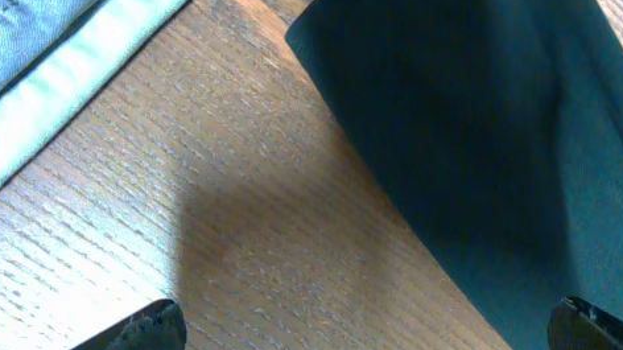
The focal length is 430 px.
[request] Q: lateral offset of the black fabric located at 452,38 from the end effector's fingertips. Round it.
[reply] Right 3cm
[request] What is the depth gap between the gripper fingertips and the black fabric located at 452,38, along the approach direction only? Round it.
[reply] 11cm
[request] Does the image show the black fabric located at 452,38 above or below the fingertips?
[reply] Above
